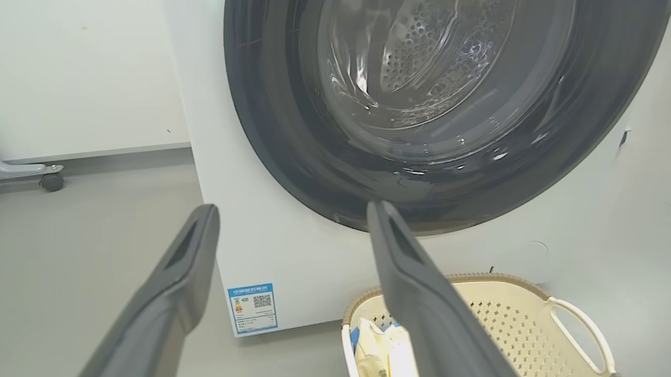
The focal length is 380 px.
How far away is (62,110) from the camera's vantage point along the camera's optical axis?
36.35 inches

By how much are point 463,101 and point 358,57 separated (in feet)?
0.53

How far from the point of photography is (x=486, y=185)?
0.51 metres

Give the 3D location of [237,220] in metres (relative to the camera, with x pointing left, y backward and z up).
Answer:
(0.126, -0.478, -0.041)

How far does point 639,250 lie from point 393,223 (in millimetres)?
958

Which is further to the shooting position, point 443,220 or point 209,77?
point 443,220

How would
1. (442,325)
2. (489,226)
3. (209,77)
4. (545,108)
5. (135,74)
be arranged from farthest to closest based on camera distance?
1. (135,74)
2. (489,226)
3. (545,108)
4. (209,77)
5. (442,325)

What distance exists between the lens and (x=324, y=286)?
1.889 ft

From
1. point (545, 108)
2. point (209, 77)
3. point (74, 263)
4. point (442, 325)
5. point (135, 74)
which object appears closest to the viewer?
point (442, 325)

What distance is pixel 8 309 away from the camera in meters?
0.65

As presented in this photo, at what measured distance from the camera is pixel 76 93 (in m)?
0.91

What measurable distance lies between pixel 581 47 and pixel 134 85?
941 millimetres

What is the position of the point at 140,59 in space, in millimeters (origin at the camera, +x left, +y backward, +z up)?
(495, -903, 327)

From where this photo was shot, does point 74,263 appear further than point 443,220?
Yes

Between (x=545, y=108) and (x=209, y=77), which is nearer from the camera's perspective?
(x=209, y=77)

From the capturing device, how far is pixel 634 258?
0.82 m

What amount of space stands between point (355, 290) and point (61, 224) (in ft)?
2.47

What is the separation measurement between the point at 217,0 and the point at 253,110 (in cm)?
10.8

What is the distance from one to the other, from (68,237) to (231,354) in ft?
1.74

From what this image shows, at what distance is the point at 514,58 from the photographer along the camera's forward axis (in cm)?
50.0

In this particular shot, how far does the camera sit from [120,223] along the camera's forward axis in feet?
2.85

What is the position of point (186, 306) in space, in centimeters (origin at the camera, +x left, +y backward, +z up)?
(3.1, -7.8, -2.5)

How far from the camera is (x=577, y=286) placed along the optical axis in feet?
2.48
